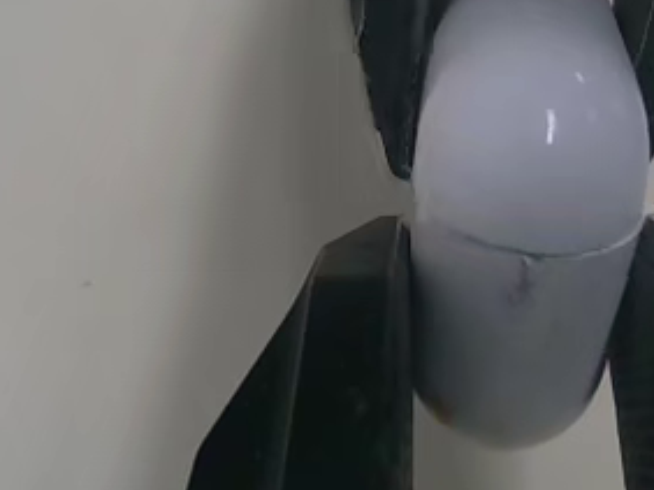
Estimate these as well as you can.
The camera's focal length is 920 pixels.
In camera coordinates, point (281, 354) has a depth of 7 centimetres.
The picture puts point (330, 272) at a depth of 8 centimetres.
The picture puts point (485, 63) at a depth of 8 centimetres.
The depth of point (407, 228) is 9 centimetres.
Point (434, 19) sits 9 centimetres from the camera.
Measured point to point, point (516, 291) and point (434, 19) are 3 centimetres apart.
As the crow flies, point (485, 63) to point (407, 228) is 2 centimetres.
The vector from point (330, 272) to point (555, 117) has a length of 2 centimetres.
